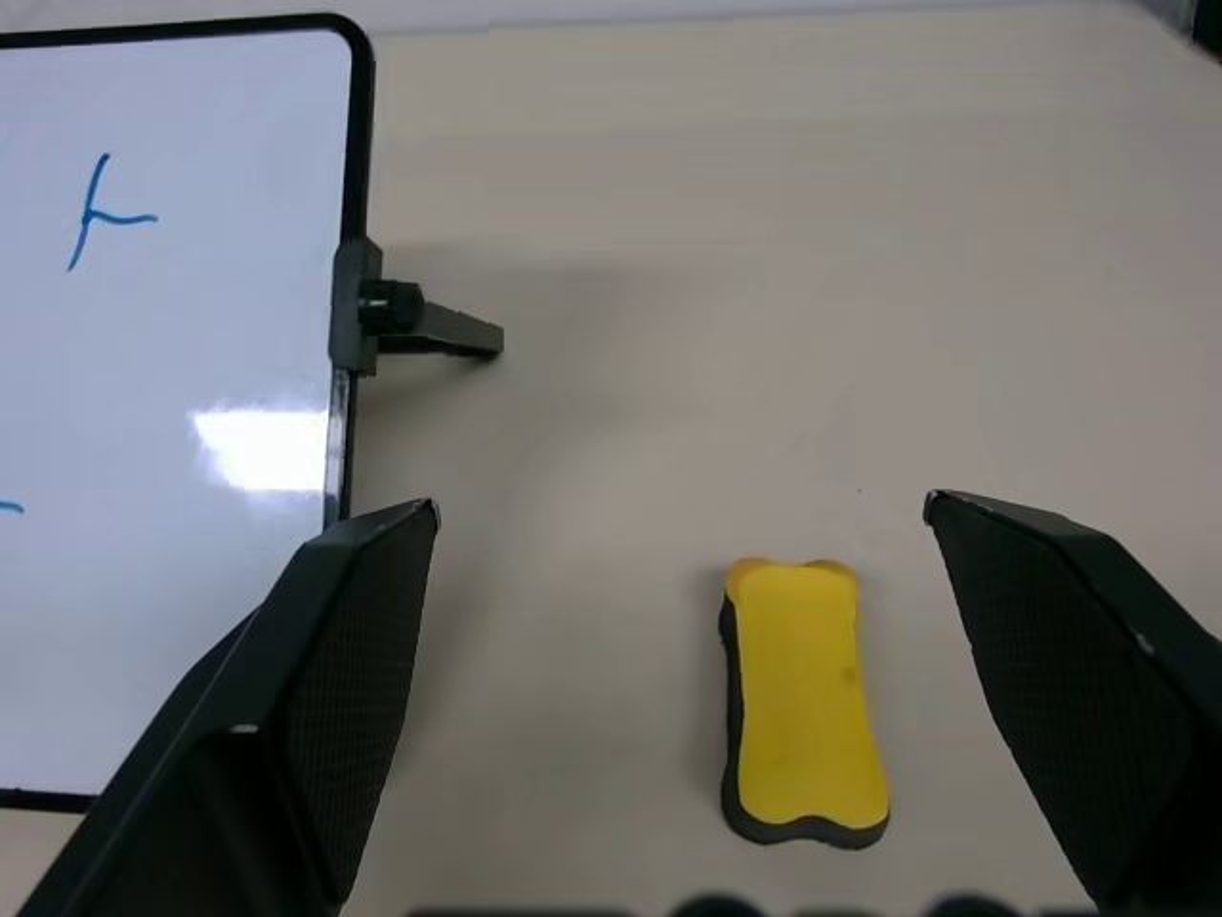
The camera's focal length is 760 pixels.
Q: Which image direction, right or left, takes a centred tool away from the yellow eraser?
A: left
Q: Dragging the yellow eraser to the left in the image: away from the centre or toward the centre?
A: toward the centre
